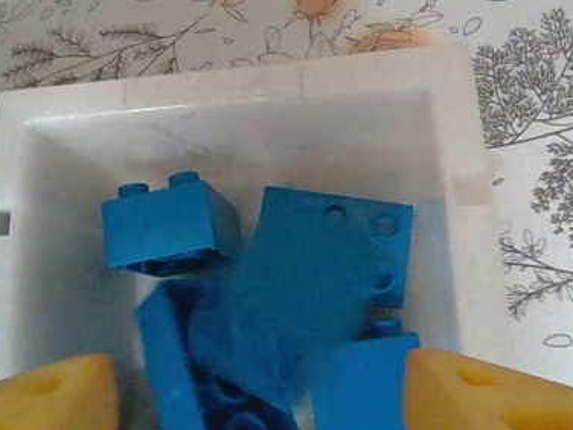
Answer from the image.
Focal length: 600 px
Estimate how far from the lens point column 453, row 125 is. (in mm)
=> 135 mm, roughly.
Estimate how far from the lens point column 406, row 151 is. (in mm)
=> Close to 162 mm.
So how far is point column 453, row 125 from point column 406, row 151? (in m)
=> Somewhere around 0.028 m.
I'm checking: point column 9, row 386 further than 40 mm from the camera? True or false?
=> true
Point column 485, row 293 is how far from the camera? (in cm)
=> Somewhere near 12.8 cm.
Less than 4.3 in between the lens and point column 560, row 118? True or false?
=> false
